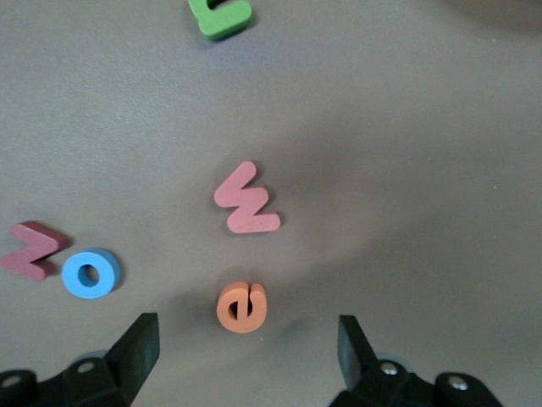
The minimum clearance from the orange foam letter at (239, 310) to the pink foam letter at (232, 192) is 27 millimetres.
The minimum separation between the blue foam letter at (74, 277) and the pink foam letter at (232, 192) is 58 millimetres.
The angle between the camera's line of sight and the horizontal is 79°.
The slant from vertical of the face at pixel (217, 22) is 89°.
